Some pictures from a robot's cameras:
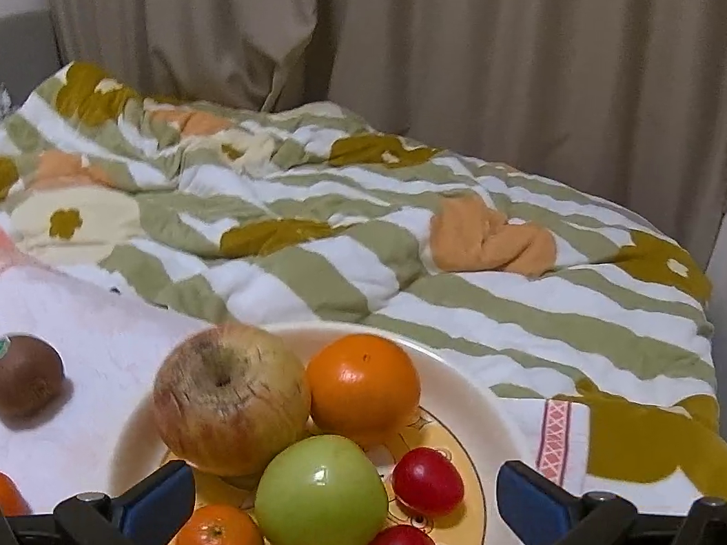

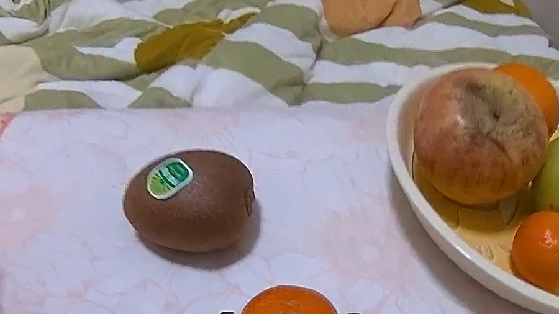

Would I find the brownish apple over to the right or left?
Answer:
right
